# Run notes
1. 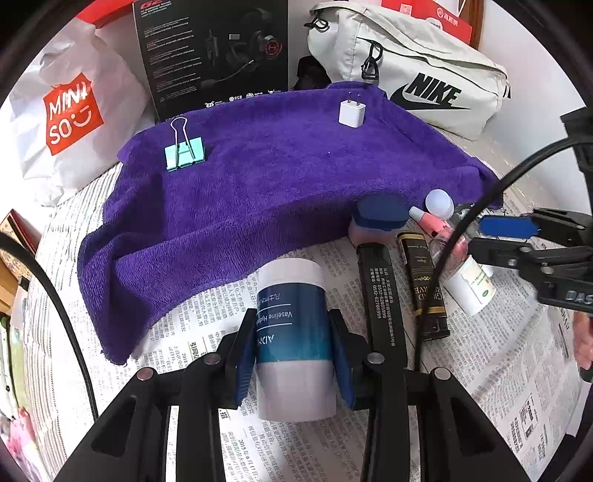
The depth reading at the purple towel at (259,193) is 6.8 inches.
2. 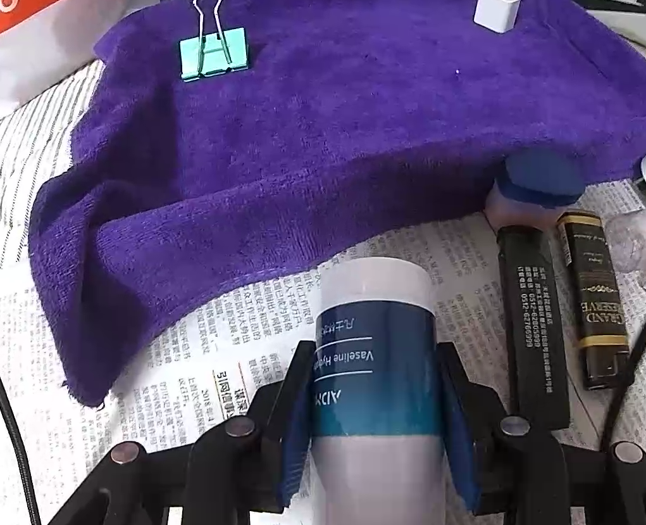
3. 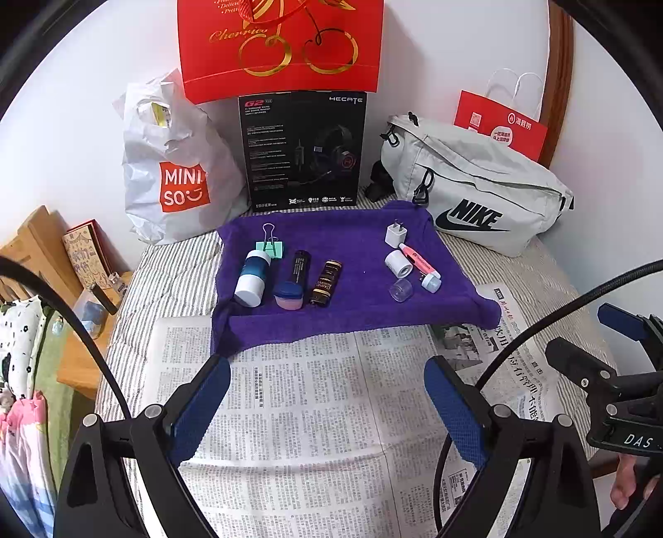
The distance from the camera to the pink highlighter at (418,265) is 14.5 inches.
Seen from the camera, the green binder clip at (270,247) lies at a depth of 14.8 inches.
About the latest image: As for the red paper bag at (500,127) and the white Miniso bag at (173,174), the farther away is the red paper bag.
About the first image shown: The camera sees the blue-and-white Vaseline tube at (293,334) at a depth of 3.5 inches.
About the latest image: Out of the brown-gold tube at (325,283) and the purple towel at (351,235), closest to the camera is the brown-gold tube.
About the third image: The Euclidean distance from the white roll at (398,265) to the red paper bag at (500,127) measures 15.8 inches.
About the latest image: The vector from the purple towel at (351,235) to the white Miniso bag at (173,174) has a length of 12.2 inches.
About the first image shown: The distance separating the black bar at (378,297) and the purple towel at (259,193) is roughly 4.6 inches.
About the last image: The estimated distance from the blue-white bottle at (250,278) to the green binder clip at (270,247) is 3.3 inches.
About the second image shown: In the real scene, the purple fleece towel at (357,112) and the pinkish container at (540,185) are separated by 3.9 inches, point to point.
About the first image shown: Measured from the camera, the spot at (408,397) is 2.4 inches away.
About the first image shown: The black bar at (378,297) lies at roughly 4.8 inches from the camera.
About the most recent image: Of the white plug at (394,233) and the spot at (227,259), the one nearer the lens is the spot at (227,259).
